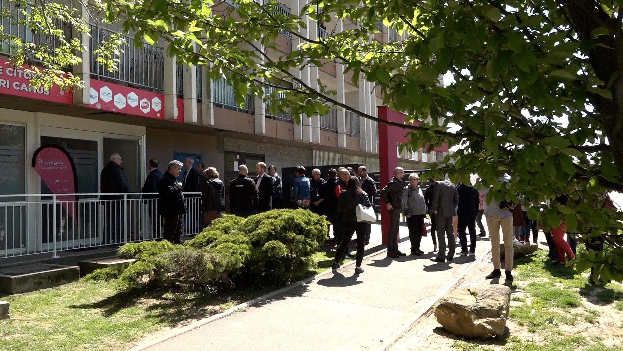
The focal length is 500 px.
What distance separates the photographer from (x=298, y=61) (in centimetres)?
326

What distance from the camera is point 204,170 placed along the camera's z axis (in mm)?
11508

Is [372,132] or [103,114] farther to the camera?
[372,132]

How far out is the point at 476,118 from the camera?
7.62 ft

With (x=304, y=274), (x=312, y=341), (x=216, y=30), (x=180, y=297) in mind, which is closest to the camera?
(x=216, y=30)

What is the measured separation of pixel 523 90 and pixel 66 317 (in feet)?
18.9

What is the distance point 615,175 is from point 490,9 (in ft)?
2.96

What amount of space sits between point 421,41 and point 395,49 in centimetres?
223

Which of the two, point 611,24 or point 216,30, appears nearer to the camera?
point 611,24

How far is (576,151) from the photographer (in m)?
2.08

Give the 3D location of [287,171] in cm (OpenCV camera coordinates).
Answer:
(-79, -14, 1683)

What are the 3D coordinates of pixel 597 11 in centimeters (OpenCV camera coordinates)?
(134, -77, 234)

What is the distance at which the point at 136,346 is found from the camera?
196 inches

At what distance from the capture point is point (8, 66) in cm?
891

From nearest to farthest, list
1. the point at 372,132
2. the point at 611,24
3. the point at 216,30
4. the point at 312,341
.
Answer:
the point at 611,24 < the point at 216,30 < the point at 312,341 < the point at 372,132

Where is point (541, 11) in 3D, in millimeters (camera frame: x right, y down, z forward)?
(1234, -879, 2680)

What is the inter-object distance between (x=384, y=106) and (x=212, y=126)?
5327mm

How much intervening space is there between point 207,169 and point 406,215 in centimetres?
448

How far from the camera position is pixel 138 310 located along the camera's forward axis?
20.8ft

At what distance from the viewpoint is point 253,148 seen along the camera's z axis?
61.5 feet

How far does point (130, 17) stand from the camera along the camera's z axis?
140 inches

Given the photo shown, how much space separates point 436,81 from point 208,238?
5.59 metres

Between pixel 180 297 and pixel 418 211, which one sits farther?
pixel 418 211
